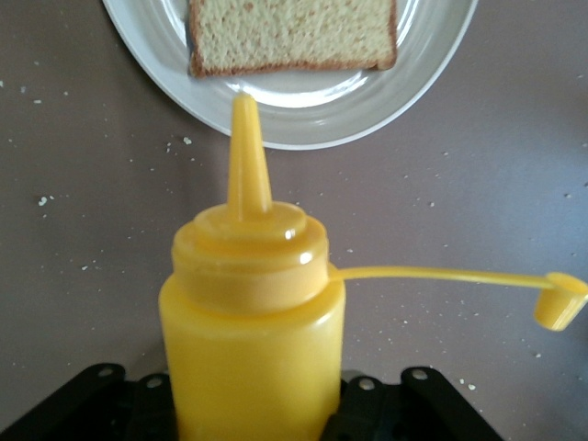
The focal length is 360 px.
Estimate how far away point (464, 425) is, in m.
0.082
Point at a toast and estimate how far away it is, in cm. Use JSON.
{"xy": [292, 31], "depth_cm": 18.8}
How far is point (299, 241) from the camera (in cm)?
23.2
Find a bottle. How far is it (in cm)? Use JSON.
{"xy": [253, 313], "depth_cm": 7.9}
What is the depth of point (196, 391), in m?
0.083
